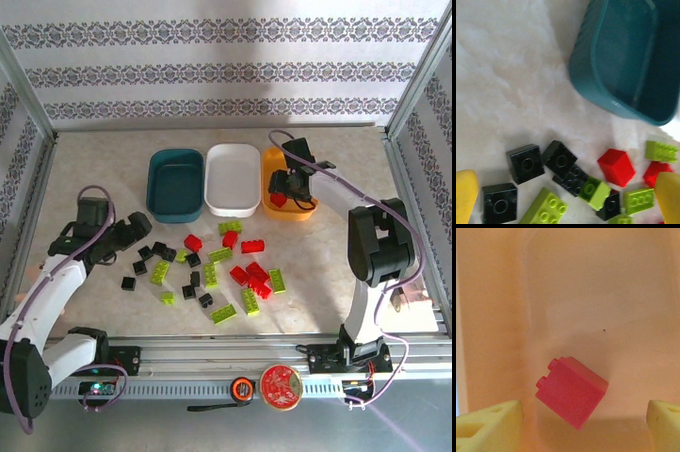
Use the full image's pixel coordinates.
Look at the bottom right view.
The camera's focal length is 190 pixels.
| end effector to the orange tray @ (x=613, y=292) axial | 9 centimeters. |
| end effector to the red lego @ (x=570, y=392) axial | 3 centimeters. |
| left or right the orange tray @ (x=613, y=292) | Right. |
